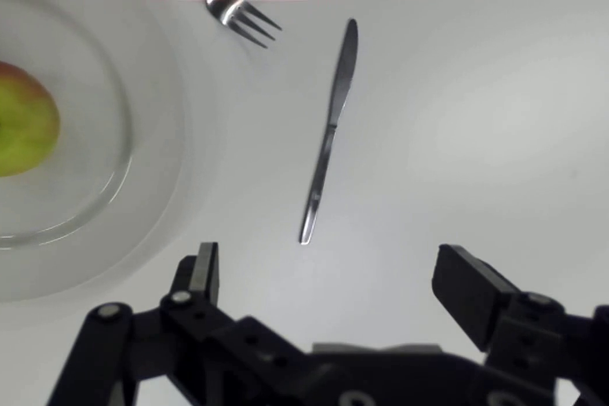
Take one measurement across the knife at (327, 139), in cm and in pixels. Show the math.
True span ≈ 20.8 cm
Endpoints: (302, 244), (356, 22)
Span in pixels = √((356 − 302)² + (244 − 22)²) = 228 px
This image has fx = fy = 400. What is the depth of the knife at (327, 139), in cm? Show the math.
Distance from the camera = focal length × true span / span in pixels = 400 × 20.8 / 228 = 36.5 cm
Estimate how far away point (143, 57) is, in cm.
27.9
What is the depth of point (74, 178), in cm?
29.9
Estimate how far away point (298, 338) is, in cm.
42.8
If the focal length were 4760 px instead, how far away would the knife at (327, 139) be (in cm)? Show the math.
Distance from the camera = focal length × true span / span in pixels = 4760 × 20.8 / 228 = 434.2 cm
